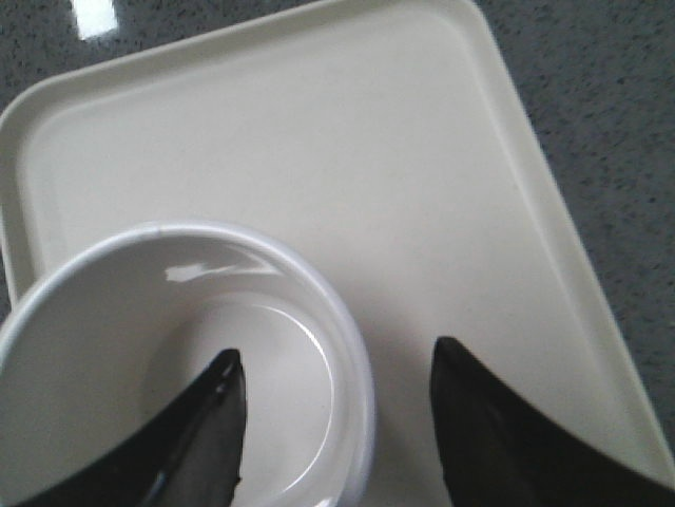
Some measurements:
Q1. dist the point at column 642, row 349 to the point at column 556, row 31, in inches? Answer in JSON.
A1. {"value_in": 5.8}

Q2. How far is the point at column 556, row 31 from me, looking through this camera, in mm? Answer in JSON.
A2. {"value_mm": 247}

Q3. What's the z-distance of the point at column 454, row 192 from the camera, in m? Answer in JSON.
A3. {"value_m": 0.226}

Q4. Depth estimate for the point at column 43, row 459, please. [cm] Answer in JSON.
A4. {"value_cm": 14.4}

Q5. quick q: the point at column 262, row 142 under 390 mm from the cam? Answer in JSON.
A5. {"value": true}

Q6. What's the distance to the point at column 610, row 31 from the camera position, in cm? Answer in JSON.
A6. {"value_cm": 24.7}

